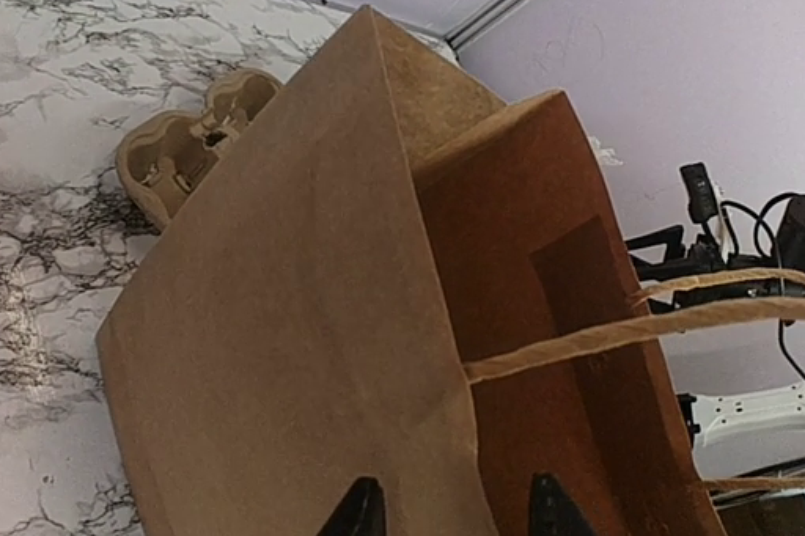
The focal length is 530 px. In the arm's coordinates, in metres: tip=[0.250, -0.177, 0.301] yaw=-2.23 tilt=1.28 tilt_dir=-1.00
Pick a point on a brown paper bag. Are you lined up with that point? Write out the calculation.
Brown paper bag: at (301, 354)
Going straight down, the gripper lands at: (108, 519)
Gap right in the picture ≈ -0.013 m (measured parallel to the ground, though from here the point appears right of the landing spot)
Gap up in the picture ≈ 0.041 m
Picture right, in the arm's axes = (cos(yaw), sin(yaw)) = (cos(-2.23), sin(-2.23)) = (-0.612, -0.790)
Picture up, in the arm's axes = (-sin(yaw), cos(yaw)) = (0.790, -0.612)
Move = gap right × picture right + gap up × picture up = -0.013 × (-0.612, -0.790) + 0.041 × (0.790, -0.612) = (0.040, -0.015) m
Target = tip + move = (0.250, -0.177) + (0.040, -0.015) = (0.290, -0.192) m
Distance to move = √(0.040² + (-0.015)²) = 0.043 m
Lined up (within 0.02 m)? 0.043 ≥ 0.02, so no
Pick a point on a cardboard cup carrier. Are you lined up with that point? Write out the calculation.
Cardboard cup carrier: at (183, 142)
Going straight down, the gripper lands at: (108, 519)
Gap right in the picture ≈ -0.038 m (measured parallel to the ground, though from here the point appears right of the landing spot)
Gap up in the picture ≈ 0.289 m
Picture right, in the arm's axes = (cos(yaw), sin(yaw)) = (cos(-2.23), sin(-2.23)) = (-0.612, -0.790)
Picture up, in the arm's axes = (-sin(yaw), cos(yaw)) = (0.790, -0.612)
Move = gap right × picture right + gap up × picture up = -0.038 × (-0.612, -0.790) + 0.289 × (0.790, -0.612) = (0.252, -0.147) m
Target = tip + move = (0.250, -0.177) + (0.252, -0.147) = (0.502, -0.324) m
Distance to move = √(0.252² + (-0.147)²) = 0.292 m
Lined up (within 0.02 m)? 0.292 ≥ 0.02, so no
